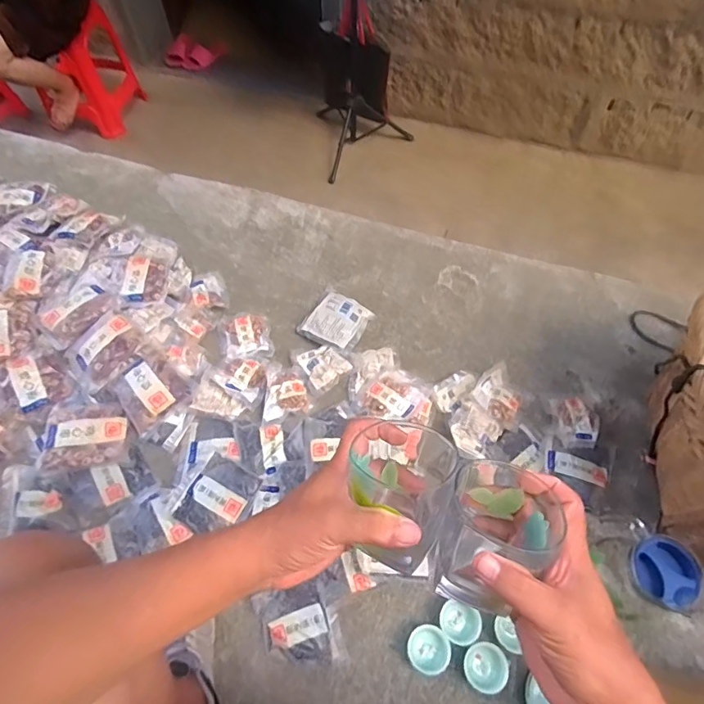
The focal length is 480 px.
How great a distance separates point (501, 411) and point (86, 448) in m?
0.79

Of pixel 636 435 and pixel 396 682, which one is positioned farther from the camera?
pixel 636 435

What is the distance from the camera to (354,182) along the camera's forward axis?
191.8cm

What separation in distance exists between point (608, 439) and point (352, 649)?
0.61 metres

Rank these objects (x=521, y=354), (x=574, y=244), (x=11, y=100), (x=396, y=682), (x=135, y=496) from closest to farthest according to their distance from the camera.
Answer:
(x=396, y=682) < (x=135, y=496) < (x=521, y=354) < (x=574, y=244) < (x=11, y=100)

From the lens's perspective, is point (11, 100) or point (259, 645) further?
point (11, 100)

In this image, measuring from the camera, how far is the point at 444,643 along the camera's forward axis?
29.91 inches

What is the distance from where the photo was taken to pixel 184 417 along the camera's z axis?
94.7 cm

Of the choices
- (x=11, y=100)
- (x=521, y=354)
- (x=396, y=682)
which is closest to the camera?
(x=396, y=682)

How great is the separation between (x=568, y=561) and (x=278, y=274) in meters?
0.93

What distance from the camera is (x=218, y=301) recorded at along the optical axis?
3.554 feet

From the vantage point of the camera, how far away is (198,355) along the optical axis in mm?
1009

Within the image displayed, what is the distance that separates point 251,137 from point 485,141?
1.03 meters

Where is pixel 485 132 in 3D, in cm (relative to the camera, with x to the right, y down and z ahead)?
(57.5, -94.9, 206.5)

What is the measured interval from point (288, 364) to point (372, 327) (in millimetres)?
201

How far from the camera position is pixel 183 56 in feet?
7.37

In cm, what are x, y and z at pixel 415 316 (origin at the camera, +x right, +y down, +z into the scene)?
(14.3, -8.0, 107.8)

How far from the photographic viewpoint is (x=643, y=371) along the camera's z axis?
1.01m

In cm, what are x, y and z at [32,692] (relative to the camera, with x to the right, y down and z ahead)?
(-19.8, 21.1, 29.6)

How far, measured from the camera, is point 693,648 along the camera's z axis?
2.515ft

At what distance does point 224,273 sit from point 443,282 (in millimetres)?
519

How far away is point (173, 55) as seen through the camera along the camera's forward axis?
7.350 feet

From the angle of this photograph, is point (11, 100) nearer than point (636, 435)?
No
